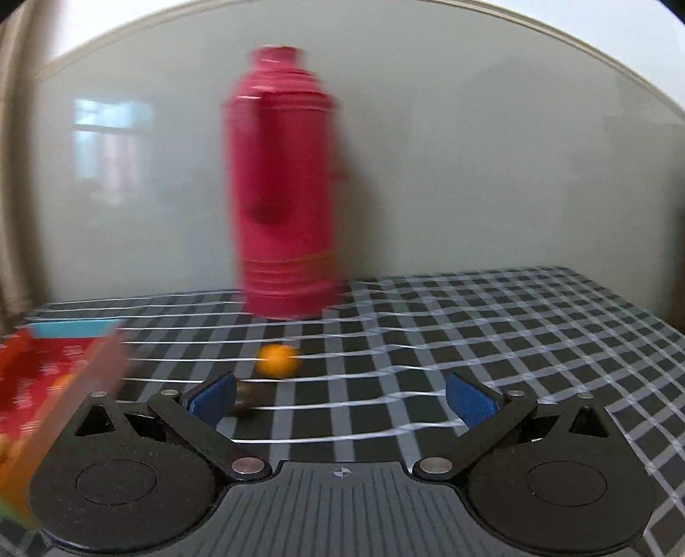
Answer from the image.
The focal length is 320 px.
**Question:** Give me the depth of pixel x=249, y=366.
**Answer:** I'd estimate 31.4 cm.

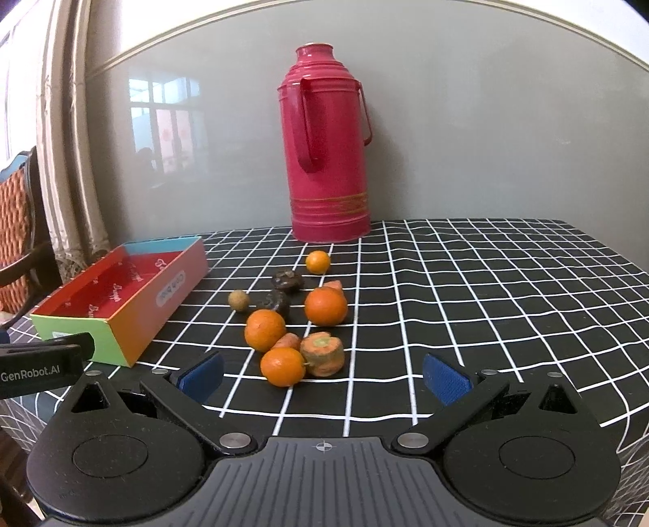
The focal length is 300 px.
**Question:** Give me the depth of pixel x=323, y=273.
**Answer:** I'd estimate 41.0 cm.

